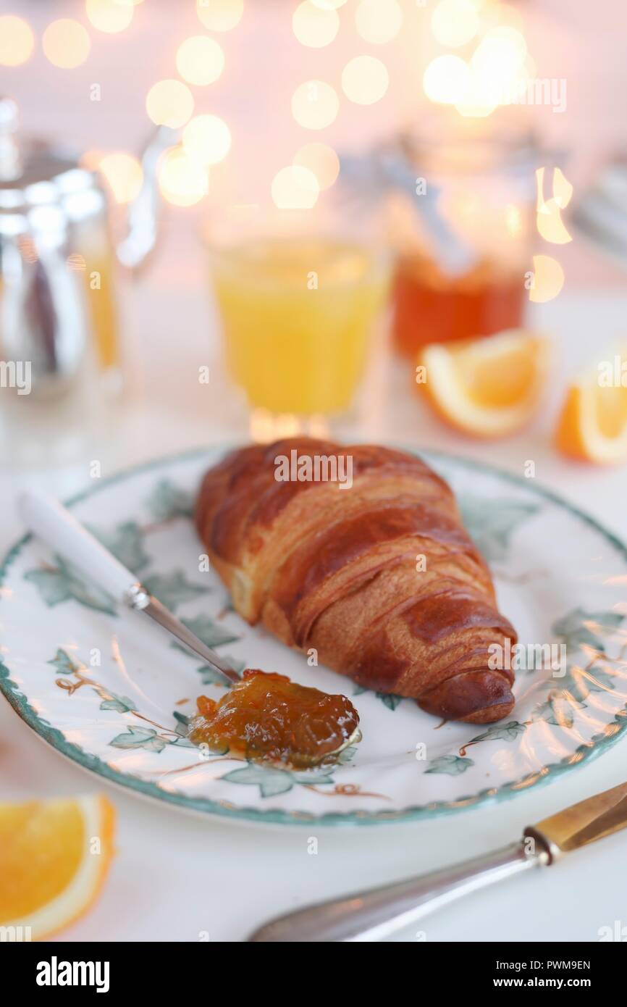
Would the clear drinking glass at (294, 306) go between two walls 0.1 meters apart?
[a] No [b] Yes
b
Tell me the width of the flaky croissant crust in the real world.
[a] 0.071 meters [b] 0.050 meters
a
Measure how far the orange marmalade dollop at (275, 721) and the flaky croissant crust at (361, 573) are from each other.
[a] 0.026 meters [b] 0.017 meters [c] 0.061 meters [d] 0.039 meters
c
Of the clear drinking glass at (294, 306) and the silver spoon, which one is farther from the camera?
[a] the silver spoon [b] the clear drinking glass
b
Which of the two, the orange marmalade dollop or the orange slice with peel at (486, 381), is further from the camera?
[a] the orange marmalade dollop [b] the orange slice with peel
b
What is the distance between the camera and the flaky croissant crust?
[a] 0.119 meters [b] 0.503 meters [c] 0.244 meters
b
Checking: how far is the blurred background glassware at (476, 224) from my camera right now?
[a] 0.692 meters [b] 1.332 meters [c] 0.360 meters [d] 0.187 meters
a
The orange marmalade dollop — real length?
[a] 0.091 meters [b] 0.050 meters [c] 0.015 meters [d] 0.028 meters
b
